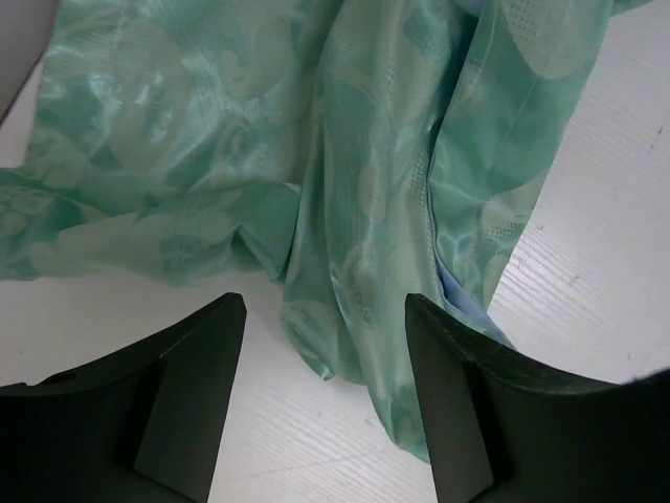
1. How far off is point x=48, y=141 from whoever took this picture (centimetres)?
20.1 centimetres.
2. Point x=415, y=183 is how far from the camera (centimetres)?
19.5 centimetres.
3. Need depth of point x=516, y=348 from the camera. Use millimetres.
237 millimetres.
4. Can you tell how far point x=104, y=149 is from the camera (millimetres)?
204 millimetres.
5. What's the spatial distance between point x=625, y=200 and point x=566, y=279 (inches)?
2.2 inches.
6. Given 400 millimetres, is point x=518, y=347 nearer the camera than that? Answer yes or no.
Yes.
